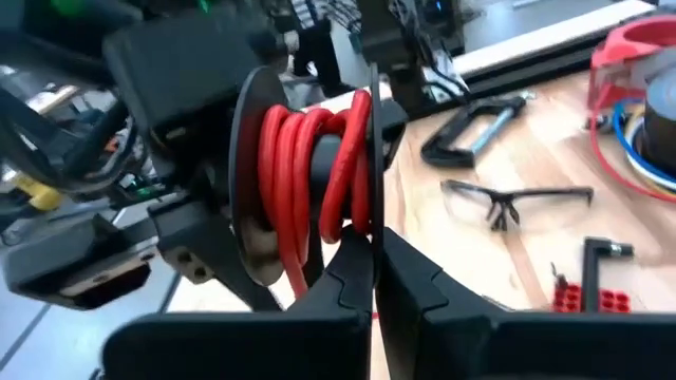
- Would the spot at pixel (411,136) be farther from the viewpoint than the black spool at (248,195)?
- yep
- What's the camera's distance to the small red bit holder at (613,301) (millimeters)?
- approximately 248 mm
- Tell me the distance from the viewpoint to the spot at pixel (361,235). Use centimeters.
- approximately 9.6 cm
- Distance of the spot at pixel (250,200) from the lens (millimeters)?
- approximately 106 mm
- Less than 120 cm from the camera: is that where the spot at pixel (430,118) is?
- yep
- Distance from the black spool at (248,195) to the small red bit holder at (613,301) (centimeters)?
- approximately 28.1 cm
